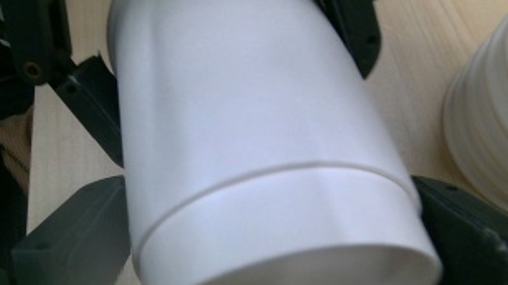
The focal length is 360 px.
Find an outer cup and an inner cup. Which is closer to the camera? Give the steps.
Outer cup: pixel (271, 264), depth ≈ 5.2 cm
Inner cup: pixel (213, 83), depth ≈ 7.6 cm
Depths: 5.2 < 7.6
Closer: outer cup
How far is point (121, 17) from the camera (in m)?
0.094
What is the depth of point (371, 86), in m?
0.175
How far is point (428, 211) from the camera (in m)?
0.083
